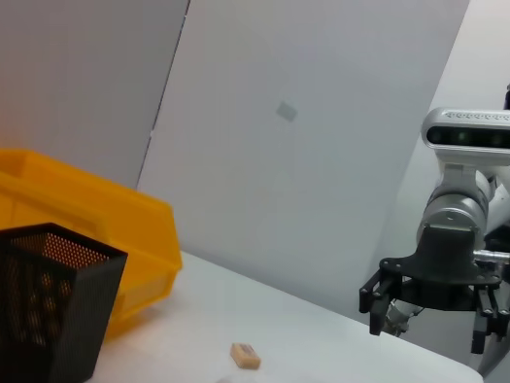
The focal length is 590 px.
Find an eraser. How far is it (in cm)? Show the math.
Pixel: (245, 357)
Endpoints: (230, 354), (259, 357)
Apparent span = √((259 − 230)² + (357 − 354)²) = 29 px
True span ≈ 3.1 cm
Distance = focal length × true span / apparent span = 590 × 3.1 / 29 = 63.1 cm
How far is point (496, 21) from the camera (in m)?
2.542
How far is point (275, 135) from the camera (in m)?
0.929
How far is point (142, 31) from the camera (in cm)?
81.7
